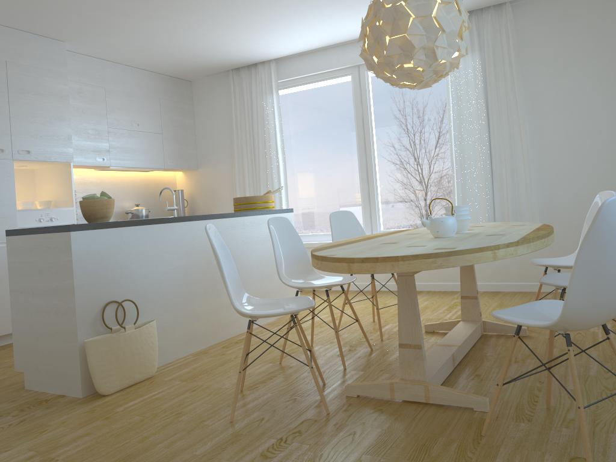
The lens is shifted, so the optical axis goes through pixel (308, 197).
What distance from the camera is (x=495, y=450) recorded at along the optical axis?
1944 millimetres

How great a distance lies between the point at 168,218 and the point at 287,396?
1.51 meters

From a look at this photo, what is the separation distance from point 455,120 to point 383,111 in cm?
84

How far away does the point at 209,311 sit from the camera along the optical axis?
12.7 ft

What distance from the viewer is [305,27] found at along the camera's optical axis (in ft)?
17.1

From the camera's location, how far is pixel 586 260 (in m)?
1.73

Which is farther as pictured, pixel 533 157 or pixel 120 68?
pixel 120 68

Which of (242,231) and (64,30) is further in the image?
(64,30)

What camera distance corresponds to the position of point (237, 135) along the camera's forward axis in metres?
6.52

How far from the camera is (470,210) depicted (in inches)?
202

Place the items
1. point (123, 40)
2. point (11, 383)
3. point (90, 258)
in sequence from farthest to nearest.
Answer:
point (123, 40), point (11, 383), point (90, 258)

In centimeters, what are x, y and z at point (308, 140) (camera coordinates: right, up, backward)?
(1, 66, -621)

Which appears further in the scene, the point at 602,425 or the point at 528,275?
the point at 528,275

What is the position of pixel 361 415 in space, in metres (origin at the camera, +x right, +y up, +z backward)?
(0.24, -0.97, -2.36)

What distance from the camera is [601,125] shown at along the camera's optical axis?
467 cm

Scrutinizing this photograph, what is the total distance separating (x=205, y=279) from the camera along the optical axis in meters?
3.86

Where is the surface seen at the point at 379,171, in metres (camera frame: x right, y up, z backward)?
(0.78, 0.28, -5.78)

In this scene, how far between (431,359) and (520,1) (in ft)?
12.1

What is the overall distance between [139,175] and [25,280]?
3.52 meters

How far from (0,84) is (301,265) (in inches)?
121

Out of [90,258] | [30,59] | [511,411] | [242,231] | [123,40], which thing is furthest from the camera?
[123,40]

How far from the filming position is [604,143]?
15.3 ft

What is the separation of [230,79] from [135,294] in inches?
151
